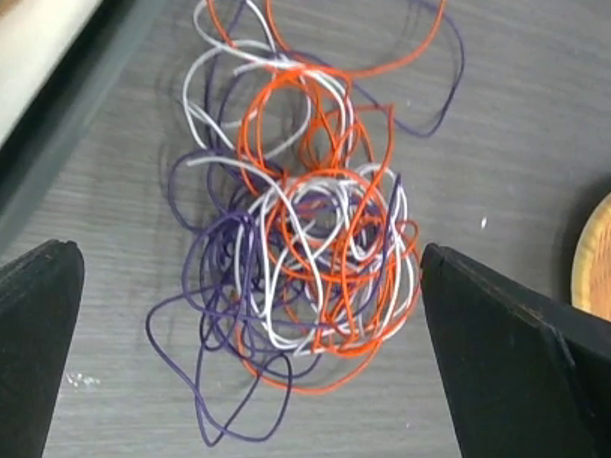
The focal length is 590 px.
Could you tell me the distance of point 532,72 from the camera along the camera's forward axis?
0.378 metres

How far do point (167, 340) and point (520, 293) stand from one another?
217mm

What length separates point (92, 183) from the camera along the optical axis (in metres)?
0.264

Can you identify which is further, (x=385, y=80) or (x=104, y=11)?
(x=385, y=80)

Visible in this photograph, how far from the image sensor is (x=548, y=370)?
0.090m

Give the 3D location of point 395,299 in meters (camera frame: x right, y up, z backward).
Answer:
(0.052, -0.040, -0.350)

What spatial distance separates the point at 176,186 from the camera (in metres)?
0.283

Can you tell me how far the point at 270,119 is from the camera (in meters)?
0.300

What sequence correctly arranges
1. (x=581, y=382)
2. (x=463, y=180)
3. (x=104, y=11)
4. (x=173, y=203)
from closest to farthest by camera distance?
(x=581, y=382) < (x=104, y=11) < (x=173, y=203) < (x=463, y=180)

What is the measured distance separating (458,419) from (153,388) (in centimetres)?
20.1

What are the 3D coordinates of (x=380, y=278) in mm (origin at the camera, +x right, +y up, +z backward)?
(40, -26, -327)

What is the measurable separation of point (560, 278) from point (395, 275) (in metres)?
0.149

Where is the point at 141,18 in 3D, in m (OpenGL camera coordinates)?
(-0.058, 0.075, -0.202)

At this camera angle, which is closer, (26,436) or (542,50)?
(26,436)

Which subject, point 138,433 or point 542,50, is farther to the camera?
point 542,50

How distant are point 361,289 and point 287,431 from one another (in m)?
0.092

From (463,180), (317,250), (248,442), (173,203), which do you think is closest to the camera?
(173,203)

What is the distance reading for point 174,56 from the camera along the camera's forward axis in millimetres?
271

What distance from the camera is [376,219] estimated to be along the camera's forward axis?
31.6 cm

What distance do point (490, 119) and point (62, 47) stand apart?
25.8cm

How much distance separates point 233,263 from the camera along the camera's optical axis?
0.965ft

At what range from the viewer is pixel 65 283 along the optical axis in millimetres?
135

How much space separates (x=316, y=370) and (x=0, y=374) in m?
0.250
